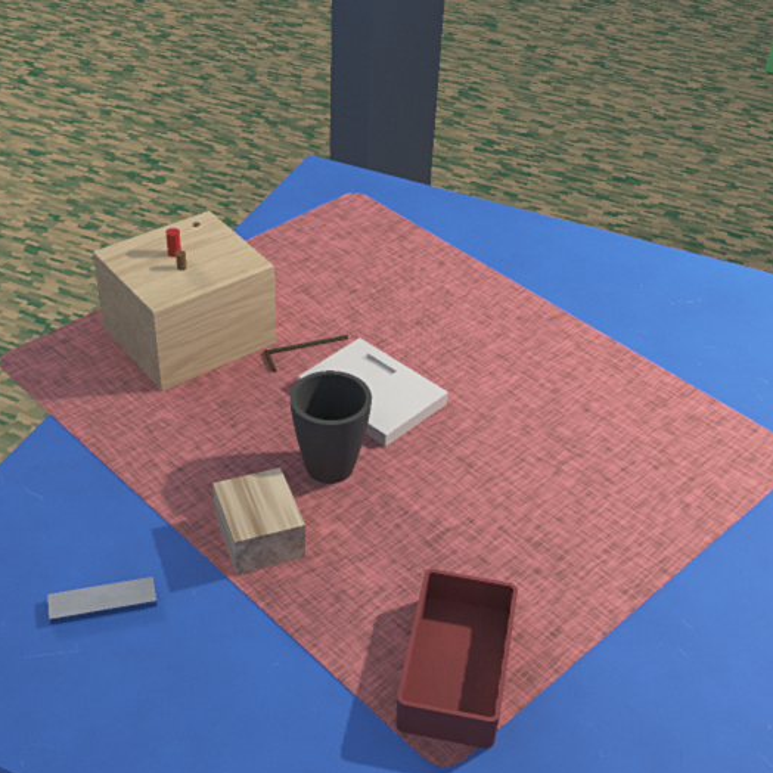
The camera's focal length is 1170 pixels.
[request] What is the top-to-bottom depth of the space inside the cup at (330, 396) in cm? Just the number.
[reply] 6.0
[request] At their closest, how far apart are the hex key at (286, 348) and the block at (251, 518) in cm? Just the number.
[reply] 13.0
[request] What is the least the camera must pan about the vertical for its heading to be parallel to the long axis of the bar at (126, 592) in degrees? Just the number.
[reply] 73
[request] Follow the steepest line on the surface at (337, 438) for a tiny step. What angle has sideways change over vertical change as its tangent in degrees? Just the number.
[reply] 7
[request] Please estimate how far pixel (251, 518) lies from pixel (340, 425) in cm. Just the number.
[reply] 8.0
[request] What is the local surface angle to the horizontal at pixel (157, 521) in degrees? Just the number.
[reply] 2
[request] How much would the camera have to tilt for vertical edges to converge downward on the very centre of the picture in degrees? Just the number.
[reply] 50
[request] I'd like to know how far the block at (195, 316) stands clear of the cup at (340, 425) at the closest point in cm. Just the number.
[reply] 10.7
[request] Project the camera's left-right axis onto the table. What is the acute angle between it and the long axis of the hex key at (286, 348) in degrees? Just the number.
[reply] 20
